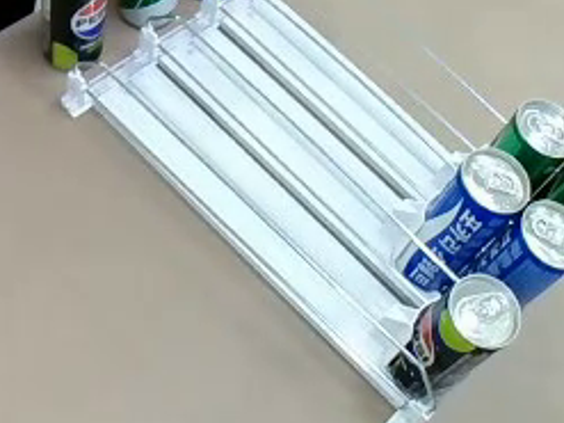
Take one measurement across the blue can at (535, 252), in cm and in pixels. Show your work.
True size ≈ 4.8 cm
Endpoints: (510, 226), (559, 278)
Size in pixels = √((559 − 510)² + (278 − 226)²) = 71 px
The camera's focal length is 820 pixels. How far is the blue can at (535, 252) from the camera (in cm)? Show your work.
Depth = focal length × true size / size in pixels = 820 × 4.8 / 71 = 55.4 cm
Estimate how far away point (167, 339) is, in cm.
59.2
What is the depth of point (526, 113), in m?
0.590
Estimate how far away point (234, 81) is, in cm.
69.4
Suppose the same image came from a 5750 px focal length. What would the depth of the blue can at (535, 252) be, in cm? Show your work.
Depth = focal length × true size / size in pixels = 5750 × 4.8 / 71 = 388.7 cm
